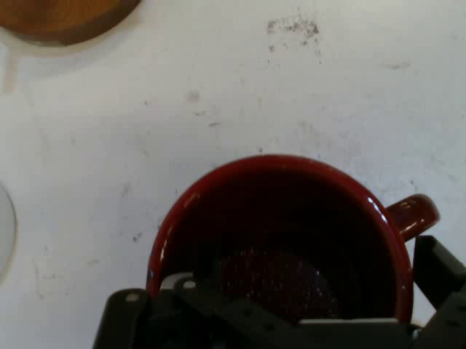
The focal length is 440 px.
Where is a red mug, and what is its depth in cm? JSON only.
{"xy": [301, 241], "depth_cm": 24.3}
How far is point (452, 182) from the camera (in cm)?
24.6
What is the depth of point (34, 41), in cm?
33.4
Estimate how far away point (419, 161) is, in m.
0.253
